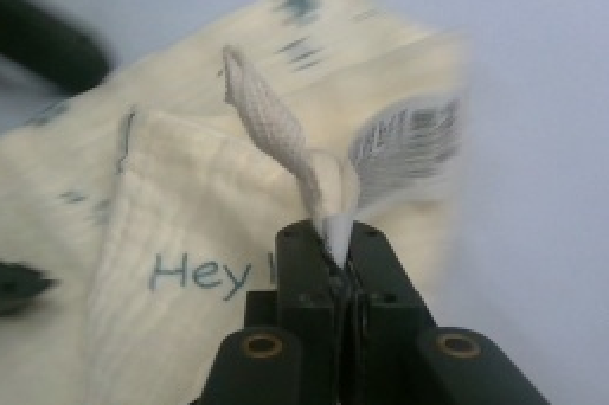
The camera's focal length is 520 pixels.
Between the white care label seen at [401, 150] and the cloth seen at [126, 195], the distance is 8.3 cm.
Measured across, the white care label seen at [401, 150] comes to 2.6 cm.
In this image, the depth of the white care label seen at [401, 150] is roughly 15.1 cm.
